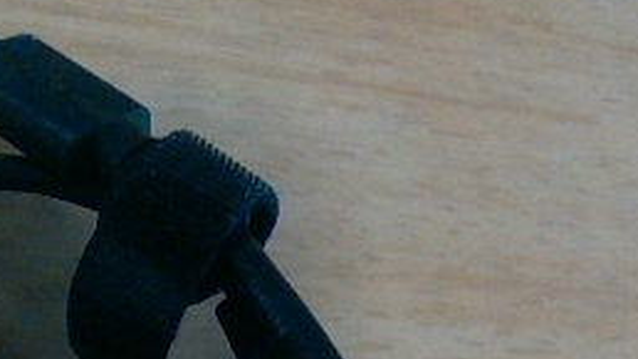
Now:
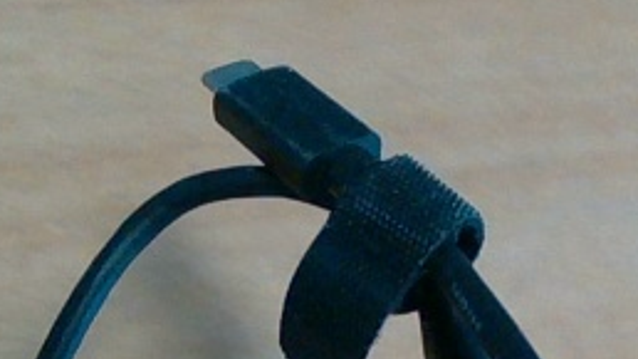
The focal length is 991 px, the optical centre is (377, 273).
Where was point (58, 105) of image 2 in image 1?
[632, 204]
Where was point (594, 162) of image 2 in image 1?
out of view
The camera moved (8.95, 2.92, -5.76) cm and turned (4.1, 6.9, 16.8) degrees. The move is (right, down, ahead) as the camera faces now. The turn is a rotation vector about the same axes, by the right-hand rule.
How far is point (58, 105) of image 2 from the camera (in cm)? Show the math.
In image 1: (632, 204)
Lens distortion: small
Corrected for the turn = (632, 204) rotated by (-4.1, -6.9, -16.8) degrees = (489, 223)
Shift in x = 489 - 58 = 431 px
Pixels from centre = 489 - 377 = 112 px
Depth = (focal length * move right - pixels from centre * move ahead) / shift = (991 * 8.95 - 112 * (-5.76)) / 431 = (8869.45 - (-645.12)) / 431 = 9514.57 / 431 = 22.1 cm
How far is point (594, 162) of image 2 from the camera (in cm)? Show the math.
In image 1: out of view, so can't triangulate
Depth by eye: about 26.0 cm
